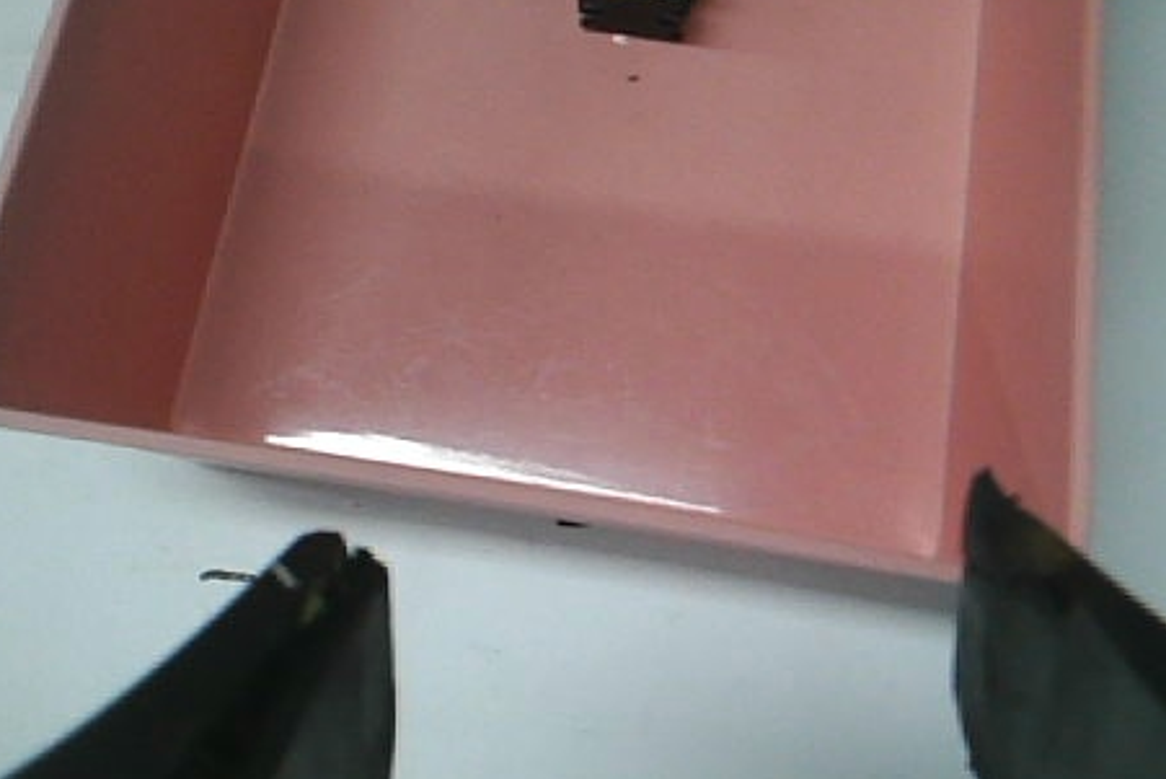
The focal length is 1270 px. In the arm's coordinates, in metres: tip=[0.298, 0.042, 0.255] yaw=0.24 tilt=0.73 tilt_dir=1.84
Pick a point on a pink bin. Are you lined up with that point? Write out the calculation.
Pink bin: at (342, 218)
Going straight down, the gripper lands at: (693, 713)
Error right in the image ≈ -0.100 m
Error up in the image ≈ 0.138 m
Image right, in the arm's axes = (cos(yaw), sin(yaw)) = (cos(0.24), sin(0.24)) = (0.971, 0.238)
Image up, in the arm's axes = (-sin(yaw), cos(yaw)) = (-0.238, 0.971)
Move = error right · image right + error up · image up = -0.100 · (0.971, 0.238) + 0.138 · (-0.238, 0.971) = (-0.130, 0.110) m
New position = tip + move = (0.298, 0.042) + (-0.130, 0.110) = (0.168, 0.152) m
Distance to move = √((-0.130)² + 0.110²) = 0.170 m
Lined up (within 0.02 m)? 0.170 ≥ 0.02, so no
